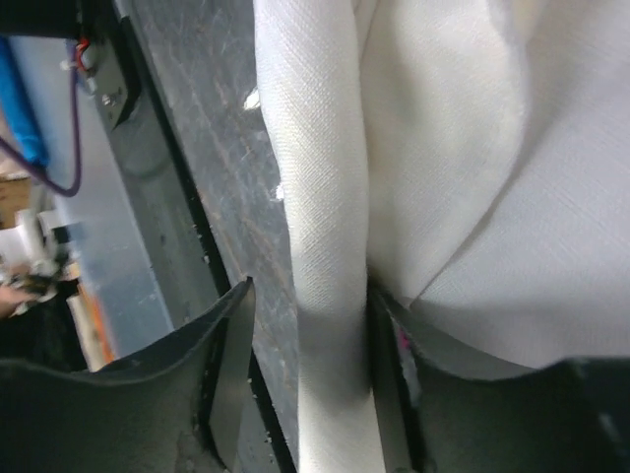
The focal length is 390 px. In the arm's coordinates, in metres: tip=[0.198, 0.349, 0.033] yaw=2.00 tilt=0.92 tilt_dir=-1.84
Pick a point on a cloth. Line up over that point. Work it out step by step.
Cloth: at (449, 135)
Where the gripper would land: (346, 273)
Gap right in the image ≈ 0.042 m
Gap up in the image ≈ 0.059 m
Image right, in the arm's axes = (cos(yaw), sin(yaw)) = (cos(2.00), sin(2.00)) = (-0.416, 0.909)
Image up, in the arm's axes = (-sin(yaw), cos(yaw)) = (-0.909, -0.416)
Move = gap right * image right + gap up * image up = 0.042 * (-0.416, 0.909) + 0.059 * (-0.909, -0.416) = (-0.071, 0.014) m
Target = tip + move = (0.198, 0.349) + (-0.071, 0.014) = (0.127, 0.363) m
Length of the move = sqrt((-0.071)^2 + 0.014^2) = 0.072 m
Lined up before moving (within 0.02 m)? 0.072 >= 0.02, so no
